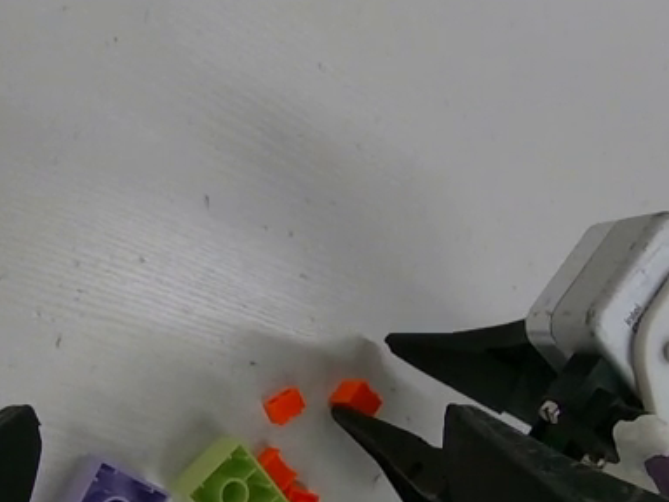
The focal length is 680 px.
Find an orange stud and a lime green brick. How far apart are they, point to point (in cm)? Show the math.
Orange stud: at (352, 393), depth ≈ 31.5 cm
Lime green brick: at (225, 488), depth ≈ 27.9 cm
Difference in the image plane ≈ 6.8 cm
Depth difference = 31.5 - 27.9 = 3.6 cm
Total distance = √(difference in the image plane² + depth difference²) = √(6.8² + 3.6²) = 7.7 cm
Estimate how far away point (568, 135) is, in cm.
41.6
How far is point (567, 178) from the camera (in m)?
0.414
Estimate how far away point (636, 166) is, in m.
0.450
